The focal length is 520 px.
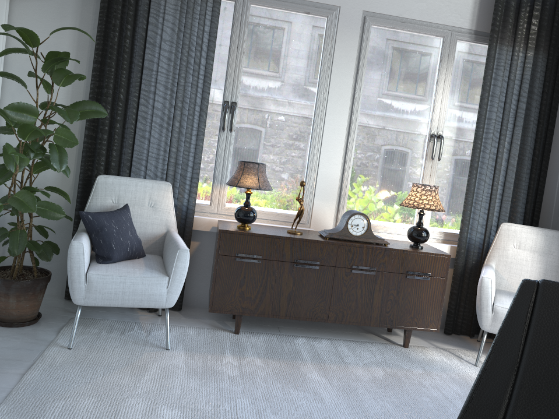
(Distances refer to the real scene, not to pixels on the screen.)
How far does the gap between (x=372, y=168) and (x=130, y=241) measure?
168 cm

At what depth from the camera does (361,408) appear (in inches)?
91.2

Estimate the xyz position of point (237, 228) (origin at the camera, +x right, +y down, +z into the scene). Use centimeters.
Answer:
(-25, 11, 305)

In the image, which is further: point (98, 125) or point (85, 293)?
point (98, 125)

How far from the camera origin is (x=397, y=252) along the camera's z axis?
10.1ft

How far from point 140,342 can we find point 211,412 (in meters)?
0.77

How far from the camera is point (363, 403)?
2366mm

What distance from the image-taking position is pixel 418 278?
122 inches

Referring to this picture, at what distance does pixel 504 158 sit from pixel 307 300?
5.58ft

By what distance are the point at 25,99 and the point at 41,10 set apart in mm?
556

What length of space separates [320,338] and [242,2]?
2163 mm

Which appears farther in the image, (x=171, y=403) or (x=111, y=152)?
(x=111, y=152)

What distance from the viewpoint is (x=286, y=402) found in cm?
227

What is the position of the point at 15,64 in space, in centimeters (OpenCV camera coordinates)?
(-162, -89, 313)

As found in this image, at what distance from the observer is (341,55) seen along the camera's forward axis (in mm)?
3381

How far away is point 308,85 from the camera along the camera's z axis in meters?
3.40

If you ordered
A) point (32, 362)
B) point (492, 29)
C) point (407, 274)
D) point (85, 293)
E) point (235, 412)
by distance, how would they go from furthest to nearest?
point (492, 29)
point (407, 274)
point (85, 293)
point (32, 362)
point (235, 412)

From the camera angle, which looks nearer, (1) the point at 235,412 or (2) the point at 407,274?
(1) the point at 235,412

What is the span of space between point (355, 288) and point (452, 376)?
0.70 meters

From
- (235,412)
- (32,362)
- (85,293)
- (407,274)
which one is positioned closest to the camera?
(235,412)

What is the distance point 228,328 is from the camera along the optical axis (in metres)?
3.13

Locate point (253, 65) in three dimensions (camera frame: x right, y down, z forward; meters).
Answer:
(-0.17, -0.94, 3.34)

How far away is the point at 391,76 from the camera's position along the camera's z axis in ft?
11.4
